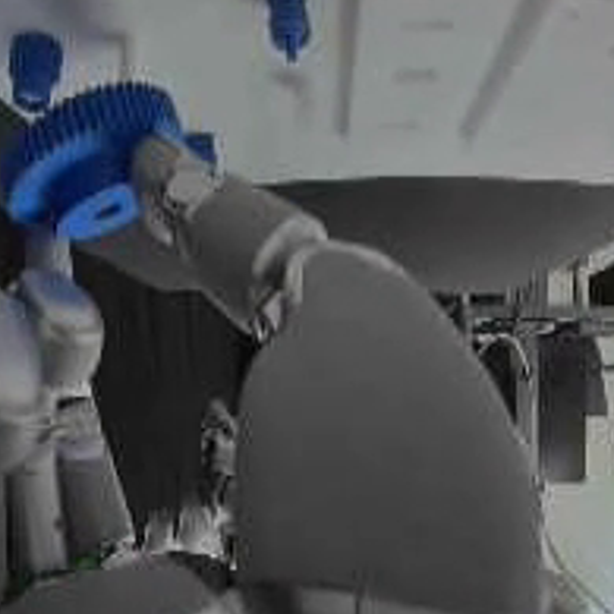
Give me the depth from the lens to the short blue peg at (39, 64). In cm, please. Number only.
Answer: 12.6
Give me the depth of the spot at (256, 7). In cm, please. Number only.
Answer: 13.9
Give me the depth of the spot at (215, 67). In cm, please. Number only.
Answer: 16.9
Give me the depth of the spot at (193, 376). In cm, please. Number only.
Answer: 209.5
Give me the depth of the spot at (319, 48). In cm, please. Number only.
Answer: 16.3
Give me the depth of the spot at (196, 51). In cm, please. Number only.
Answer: 15.7
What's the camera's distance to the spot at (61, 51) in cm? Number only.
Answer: 13.6
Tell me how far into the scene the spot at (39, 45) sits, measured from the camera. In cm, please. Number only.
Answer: 12.5
